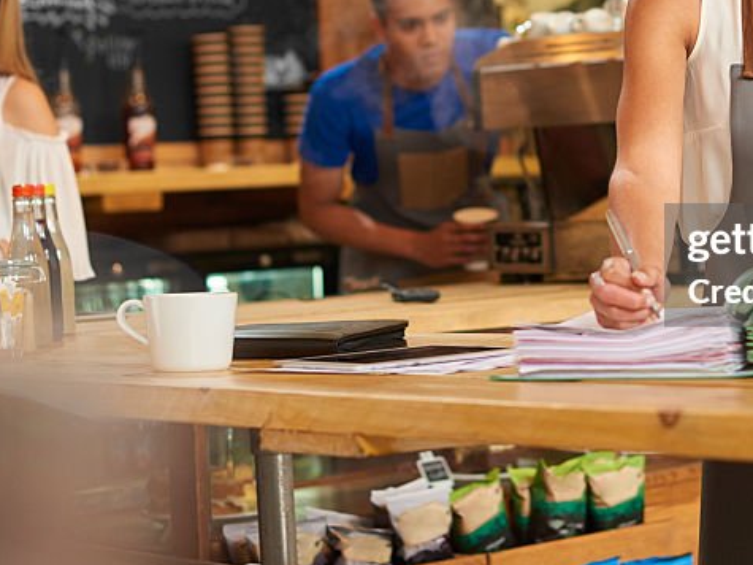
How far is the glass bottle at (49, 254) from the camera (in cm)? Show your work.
Endpoints: (37, 185), (62, 340)
Real size ≈ 21.0 cm
Size in pixels = √((62 - 37)² + (340 - 185)²) = 157 px
Focal length ≈ 1900 px
Depth = focal length · real size / size in pixels = 1900 · 21.0 / 157 = 254.1 cm
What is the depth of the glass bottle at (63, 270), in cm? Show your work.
Endpoints: (50, 183), (71, 336)
Real size ≈ 20.9 cm
Size in pixels = √((71 - 50)² + (336 - 183)²) = 154 px
Depth = focal length · real size / size in pixels = 1900 · 20.9 / 154 = 257.9 cm
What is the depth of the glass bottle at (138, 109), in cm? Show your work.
Endpoints: (138, 62), (141, 171)
Real size ≈ 39.6 cm
Size in pixels = √((141 - 138)² + (171 - 62)²) = 109 px
Depth = focal length · real size / size in pixels = 1900 · 39.6 / 109 = 690.3 cm
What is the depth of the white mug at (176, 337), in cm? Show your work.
Endpoints: (115, 321), (236, 321)
Real size ≈ 12.2 cm
Size in pixels = 236 - 115 = 121 px
Depth = focal length · real size / size in pixels = 1900 · 12.2 / 121 = 191.6 cm
